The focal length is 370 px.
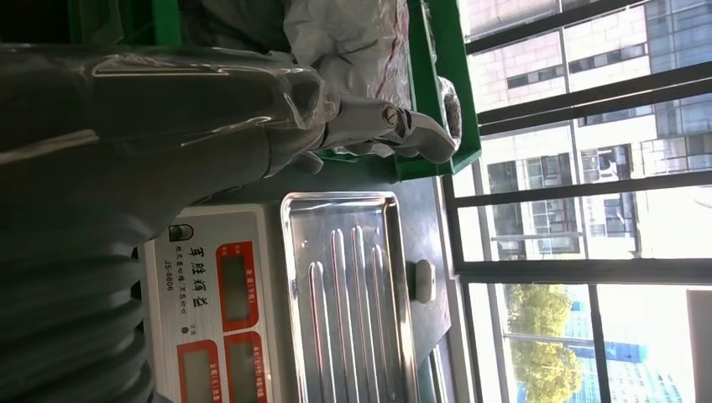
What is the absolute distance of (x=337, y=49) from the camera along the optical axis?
0.824ft

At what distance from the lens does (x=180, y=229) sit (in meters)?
0.243

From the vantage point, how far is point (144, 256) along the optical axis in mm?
233

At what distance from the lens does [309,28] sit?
0.809 ft

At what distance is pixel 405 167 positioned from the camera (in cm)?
60.1
